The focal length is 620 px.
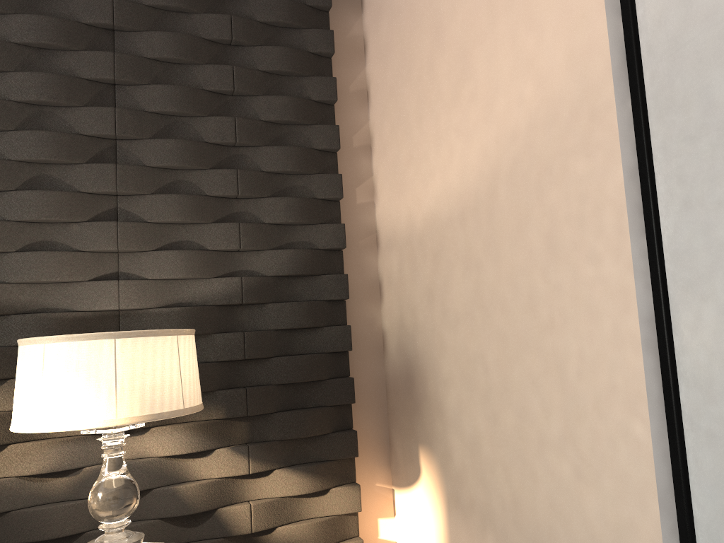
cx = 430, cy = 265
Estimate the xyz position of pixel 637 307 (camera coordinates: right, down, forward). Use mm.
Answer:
(402, 83, 1209)

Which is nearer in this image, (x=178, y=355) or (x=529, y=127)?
(x=529, y=127)

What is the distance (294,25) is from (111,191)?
0.96m

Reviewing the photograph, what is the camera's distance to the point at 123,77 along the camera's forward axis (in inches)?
85.3

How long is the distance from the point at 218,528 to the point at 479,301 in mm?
1225

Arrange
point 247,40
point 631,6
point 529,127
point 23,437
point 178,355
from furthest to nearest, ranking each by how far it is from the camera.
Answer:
point 247,40 → point 23,437 → point 178,355 → point 529,127 → point 631,6

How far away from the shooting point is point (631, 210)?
124 cm

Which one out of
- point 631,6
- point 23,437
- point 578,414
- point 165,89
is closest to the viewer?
point 631,6

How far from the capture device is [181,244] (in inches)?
87.1

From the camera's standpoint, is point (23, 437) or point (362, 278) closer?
point (23, 437)

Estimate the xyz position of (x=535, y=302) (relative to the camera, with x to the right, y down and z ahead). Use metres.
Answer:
(0.26, 0.09, 1.53)

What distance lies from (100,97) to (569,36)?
165cm

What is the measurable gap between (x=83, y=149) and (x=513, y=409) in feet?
5.43

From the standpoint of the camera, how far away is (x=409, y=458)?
2304mm

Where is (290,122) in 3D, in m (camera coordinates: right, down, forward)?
(-0.54, -0.55, 2.42)

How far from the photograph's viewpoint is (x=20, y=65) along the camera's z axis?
2057 mm

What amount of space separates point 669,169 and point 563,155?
28cm

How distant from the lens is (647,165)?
1.23 metres

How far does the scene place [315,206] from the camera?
242cm

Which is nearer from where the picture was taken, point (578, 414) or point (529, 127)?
point (578, 414)

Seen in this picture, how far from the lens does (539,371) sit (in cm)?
152

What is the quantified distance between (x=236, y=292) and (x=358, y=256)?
1.73 feet

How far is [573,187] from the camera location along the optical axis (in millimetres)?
1384
